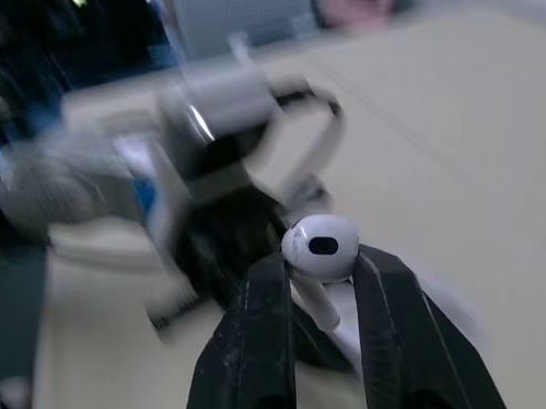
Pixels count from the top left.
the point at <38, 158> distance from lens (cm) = 28.8
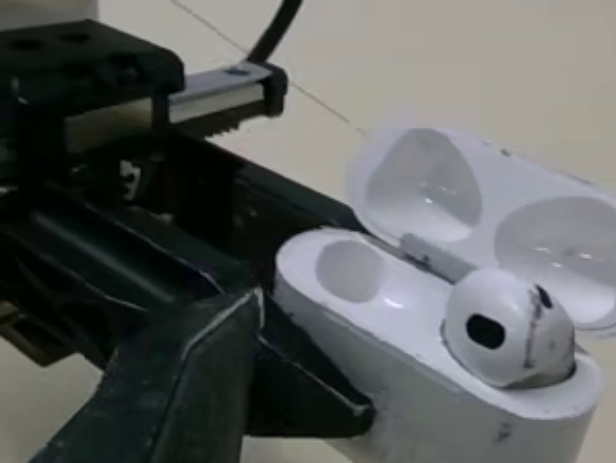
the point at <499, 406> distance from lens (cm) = 9.5
